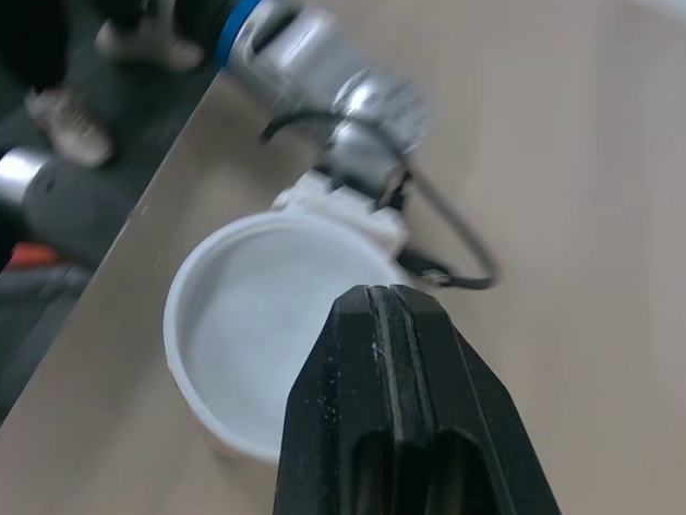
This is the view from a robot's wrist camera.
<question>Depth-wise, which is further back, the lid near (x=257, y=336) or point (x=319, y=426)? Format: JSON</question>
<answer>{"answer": "lid near (x=257, y=336)"}</answer>
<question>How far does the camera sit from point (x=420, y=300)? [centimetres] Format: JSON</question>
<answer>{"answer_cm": 7.7}</answer>
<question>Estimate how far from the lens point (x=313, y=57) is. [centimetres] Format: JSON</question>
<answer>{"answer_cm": 23.9}</answer>
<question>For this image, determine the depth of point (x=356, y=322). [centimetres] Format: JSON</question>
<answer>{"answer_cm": 7.1}</answer>
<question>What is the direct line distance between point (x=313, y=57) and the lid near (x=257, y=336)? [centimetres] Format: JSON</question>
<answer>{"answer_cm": 17.4}</answer>
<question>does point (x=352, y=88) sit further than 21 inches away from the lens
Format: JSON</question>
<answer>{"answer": false}</answer>
